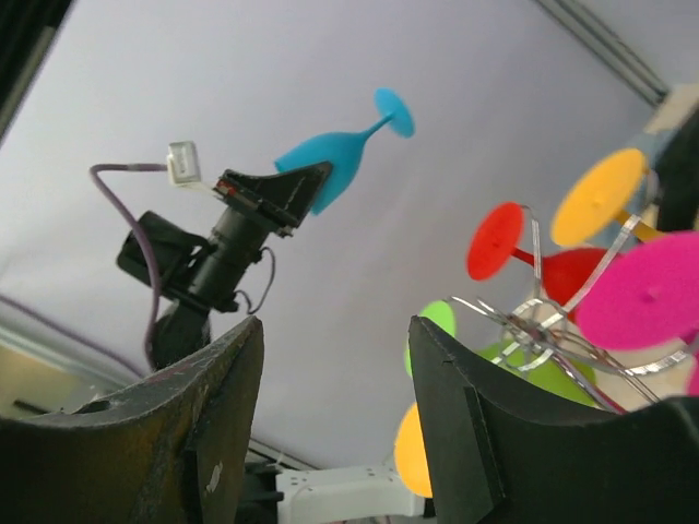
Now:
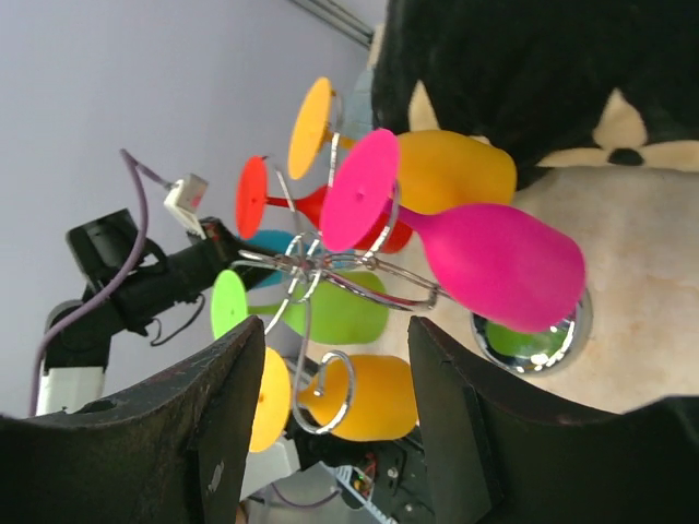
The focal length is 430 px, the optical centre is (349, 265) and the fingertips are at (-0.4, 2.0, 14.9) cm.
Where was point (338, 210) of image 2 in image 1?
[611, 301]
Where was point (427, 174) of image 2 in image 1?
out of view
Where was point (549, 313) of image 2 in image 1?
out of view
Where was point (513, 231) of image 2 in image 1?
out of view
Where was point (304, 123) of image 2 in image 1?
[588, 190]
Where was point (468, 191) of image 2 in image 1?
out of view
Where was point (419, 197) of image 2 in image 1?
out of view
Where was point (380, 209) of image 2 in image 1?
[678, 325]
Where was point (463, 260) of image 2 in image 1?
out of view
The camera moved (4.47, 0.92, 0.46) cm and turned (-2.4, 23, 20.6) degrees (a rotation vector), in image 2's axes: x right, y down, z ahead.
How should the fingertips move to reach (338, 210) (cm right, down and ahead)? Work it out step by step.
Match in image 1: (611, 301)
Lens distortion: small
With the camera's turn undone = (611, 301) rotated by (2.4, -23, -20.6) degrees = (409, 226)
Parallax in x = 409 - 338 = 71 px
Pixels from centre = 409 - 349 = 60 px
Depth = (focal length * move right - pixels from centre * move ahead) / parallax = (430 * 4.47 - 60 * 0.46) / 71 = (1922.1 - 27.6) / 71 = 1894.5 / 71 = 26.7 cm
Right of the camera = (x - centre x) * depth / focal length = (338 - 349) * 26.7 / 430 = -0.7 cm
Down from the camera = (y - centre y) * depth / focal length = (210 - 265) * 26.7 / 430 = -3.4 cm
From the fingertips = (right, down, depth) - fingertips = (-0.7, -3.4, 26.7) - (-0.4, 2.0, 14.9) = (-0.3, -5.4, 11.8) cm
Between the fingers? no
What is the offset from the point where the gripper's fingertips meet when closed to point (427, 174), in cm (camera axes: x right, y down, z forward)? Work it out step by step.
Match in image 1: out of view, so can't triangulate
Depth by eye ~ 32.4 cm
Right of the camera = (x - centre x) * depth / focal length = (427 - 349) * 32.4 / 430 = 5.9 cm
Down from the camera = (y - centre y) * depth / focal length = (174 - 265) * 32.4 / 430 = -6.9 cm
From the fingertips = (right, down, depth) - fingertips = (5.9, -6.9, 32.4) - (-0.4, 2.0, 14.9) = (6.3, -8.9, 17.5) cm
Between the fingers? no
